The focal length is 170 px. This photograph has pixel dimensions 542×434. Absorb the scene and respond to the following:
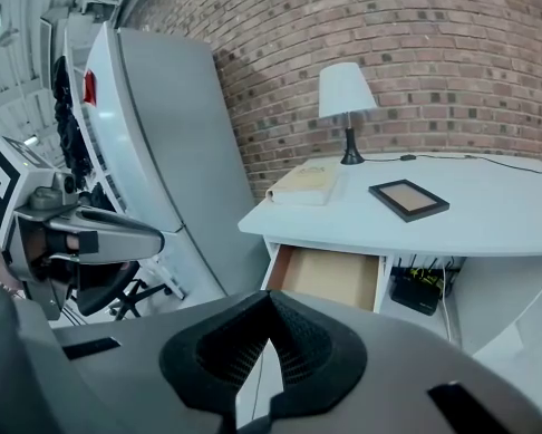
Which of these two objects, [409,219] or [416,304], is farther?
[416,304]

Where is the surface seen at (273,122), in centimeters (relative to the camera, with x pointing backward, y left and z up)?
(-80.0, -1.3, 49.2)

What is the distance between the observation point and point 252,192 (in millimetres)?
1129

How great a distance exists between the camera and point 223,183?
0.831m

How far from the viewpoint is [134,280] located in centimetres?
127.6

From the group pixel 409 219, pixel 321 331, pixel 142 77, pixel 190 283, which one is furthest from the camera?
pixel 190 283

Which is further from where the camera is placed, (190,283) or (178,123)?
(190,283)

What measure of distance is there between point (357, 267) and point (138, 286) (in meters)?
1.683

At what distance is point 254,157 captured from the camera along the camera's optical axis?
0.970 m

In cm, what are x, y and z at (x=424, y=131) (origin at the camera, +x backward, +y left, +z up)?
(-51.1, -65.1, 35.6)

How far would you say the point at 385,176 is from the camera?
17.31 inches

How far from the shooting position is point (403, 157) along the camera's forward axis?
513 mm

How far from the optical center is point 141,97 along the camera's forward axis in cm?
42.5

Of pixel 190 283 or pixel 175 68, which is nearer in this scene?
pixel 175 68

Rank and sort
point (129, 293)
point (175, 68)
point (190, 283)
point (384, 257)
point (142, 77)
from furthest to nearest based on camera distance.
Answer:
point (129, 293), point (190, 283), point (175, 68), point (142, 77), point (384, 257)

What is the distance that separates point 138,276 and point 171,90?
167.4cm

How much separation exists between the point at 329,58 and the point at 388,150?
0.480m

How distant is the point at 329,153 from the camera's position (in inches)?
30.17

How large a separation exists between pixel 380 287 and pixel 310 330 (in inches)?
14.20

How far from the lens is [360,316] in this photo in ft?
0.238

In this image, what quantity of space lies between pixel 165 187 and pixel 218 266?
45.3 cm

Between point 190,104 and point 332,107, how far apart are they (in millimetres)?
587

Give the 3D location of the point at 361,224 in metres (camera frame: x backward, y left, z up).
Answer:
(-0.300, -0.174, -0.016)
